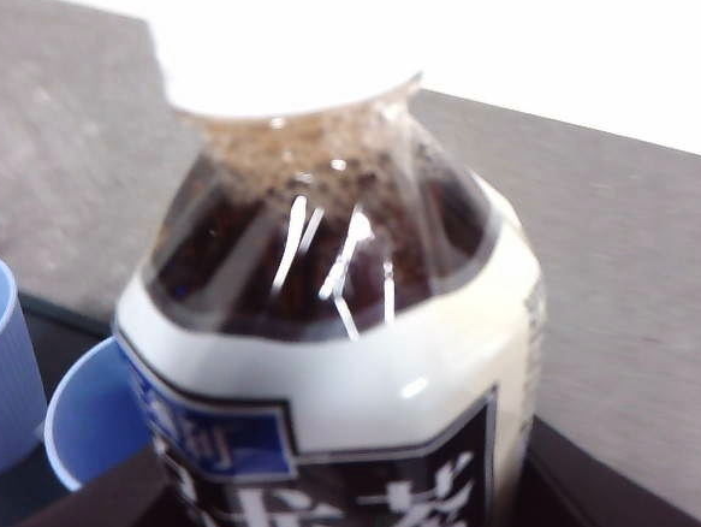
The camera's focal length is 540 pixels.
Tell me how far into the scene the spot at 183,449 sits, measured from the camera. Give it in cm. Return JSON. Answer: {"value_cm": 6.2}
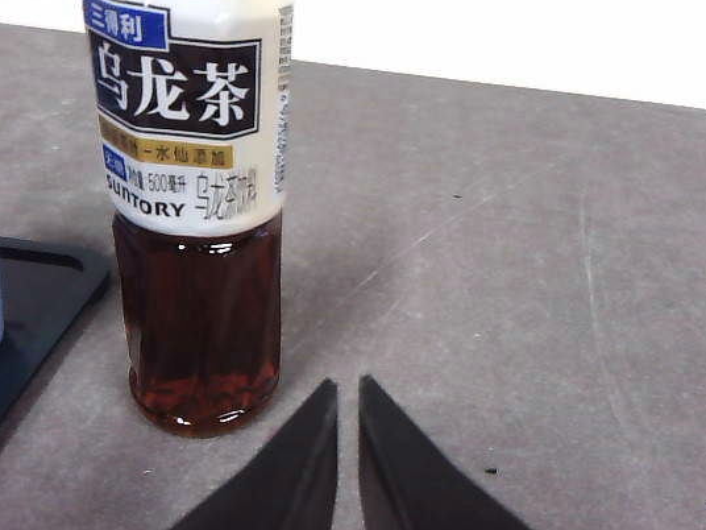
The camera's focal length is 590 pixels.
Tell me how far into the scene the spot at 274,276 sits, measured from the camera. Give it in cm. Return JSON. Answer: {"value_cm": 22.3}
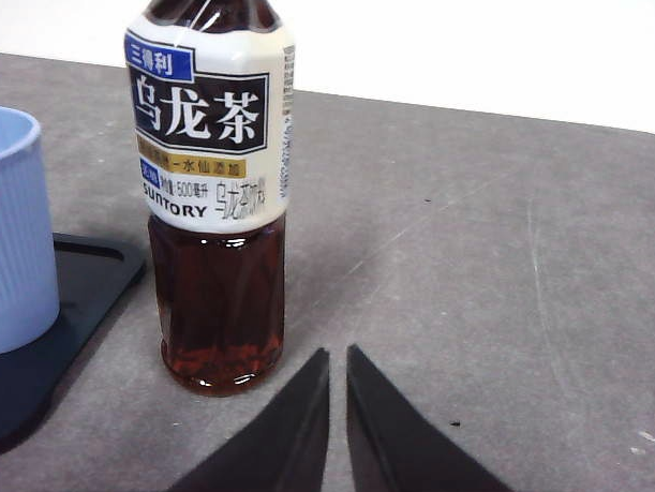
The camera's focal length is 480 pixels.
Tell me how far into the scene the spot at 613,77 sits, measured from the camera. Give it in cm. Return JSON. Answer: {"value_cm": 62.0}
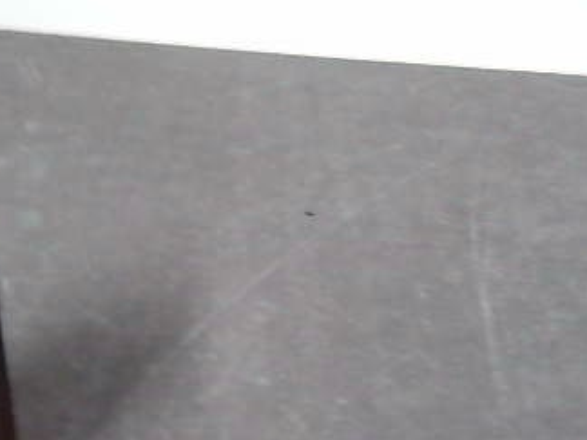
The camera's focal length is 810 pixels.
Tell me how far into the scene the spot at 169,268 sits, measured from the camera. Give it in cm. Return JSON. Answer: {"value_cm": 38.5}
